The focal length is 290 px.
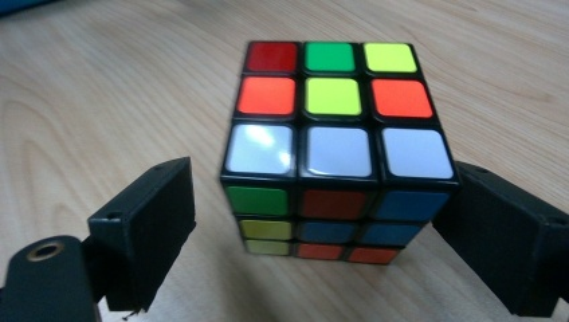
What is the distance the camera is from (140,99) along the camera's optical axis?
0.164m

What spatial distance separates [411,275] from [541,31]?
20.2 cm

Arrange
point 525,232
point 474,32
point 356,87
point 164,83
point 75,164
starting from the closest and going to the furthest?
point 525,232, point 356,87, point 75,164, point 164,83, point 474,32

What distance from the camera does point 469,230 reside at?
7.8 cm

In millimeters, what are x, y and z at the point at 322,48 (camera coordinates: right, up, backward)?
(12, 36, -93)

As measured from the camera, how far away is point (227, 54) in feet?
0.613

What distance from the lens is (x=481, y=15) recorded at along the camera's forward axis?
209 millimetres

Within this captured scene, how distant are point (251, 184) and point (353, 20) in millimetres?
184

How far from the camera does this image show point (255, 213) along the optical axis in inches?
3.15

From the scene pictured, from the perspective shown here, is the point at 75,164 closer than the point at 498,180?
No

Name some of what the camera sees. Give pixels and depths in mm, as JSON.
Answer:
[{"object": "cube", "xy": [336, 154], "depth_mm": 69}]

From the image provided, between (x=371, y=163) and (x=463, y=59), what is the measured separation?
15.7cm

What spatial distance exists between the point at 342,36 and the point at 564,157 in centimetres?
13.7

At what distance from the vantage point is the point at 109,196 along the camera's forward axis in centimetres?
12.8

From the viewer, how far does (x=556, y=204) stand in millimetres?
122

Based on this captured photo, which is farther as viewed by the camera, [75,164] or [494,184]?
[75,164]

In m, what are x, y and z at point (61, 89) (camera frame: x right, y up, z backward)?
(-0.131, 0.042, -0.171)

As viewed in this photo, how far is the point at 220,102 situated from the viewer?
161 mm
